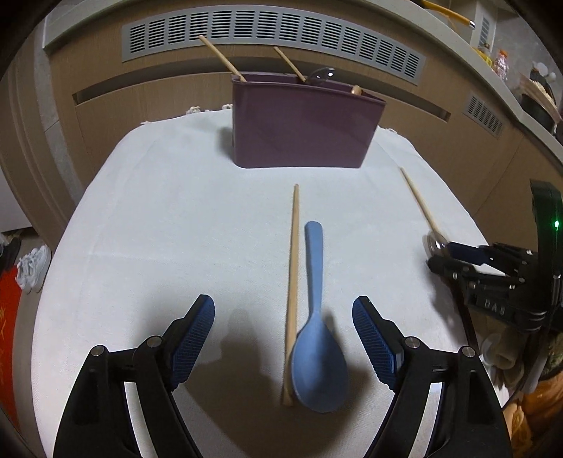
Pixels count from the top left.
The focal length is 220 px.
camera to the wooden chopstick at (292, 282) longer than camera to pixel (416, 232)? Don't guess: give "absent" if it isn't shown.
No
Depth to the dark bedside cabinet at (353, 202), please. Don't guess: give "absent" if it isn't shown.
absent
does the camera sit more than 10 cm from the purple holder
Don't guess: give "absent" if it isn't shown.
Yes
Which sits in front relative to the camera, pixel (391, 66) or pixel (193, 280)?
Pixel (193, 280)
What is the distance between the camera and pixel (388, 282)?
17.1 cm
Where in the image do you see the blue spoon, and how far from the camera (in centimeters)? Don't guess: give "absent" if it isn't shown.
(317, 317), 14.2 cm
